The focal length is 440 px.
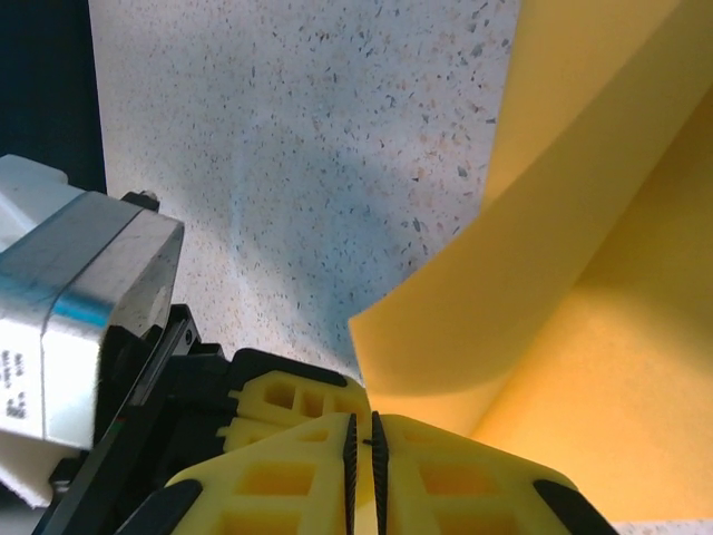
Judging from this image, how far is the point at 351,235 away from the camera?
18.8 cm

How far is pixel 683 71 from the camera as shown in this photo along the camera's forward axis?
0.293ft

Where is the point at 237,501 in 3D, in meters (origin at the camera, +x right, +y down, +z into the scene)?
(-0.016, 0.031, 0.058)

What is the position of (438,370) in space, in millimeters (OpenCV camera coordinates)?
(27, 33, 147)

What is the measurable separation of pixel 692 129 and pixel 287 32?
0.169 meters

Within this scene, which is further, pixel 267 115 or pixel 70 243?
pixel 267 115

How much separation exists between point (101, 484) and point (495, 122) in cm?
14.2

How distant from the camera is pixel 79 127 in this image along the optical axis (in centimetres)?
54.6

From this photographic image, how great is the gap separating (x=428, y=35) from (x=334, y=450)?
129 millimetres

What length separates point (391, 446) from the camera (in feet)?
0.238

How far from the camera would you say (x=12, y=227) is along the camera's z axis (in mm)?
91

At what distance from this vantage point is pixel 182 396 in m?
0.129

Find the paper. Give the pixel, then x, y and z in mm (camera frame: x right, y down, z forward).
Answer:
(583, 283), at (58, 3, 112)

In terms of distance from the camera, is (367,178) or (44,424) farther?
(367,178)

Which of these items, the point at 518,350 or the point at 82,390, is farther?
the point at 518,350

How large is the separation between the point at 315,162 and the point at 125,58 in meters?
0.325

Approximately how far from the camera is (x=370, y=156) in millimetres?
170

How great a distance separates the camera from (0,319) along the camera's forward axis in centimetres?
7.8
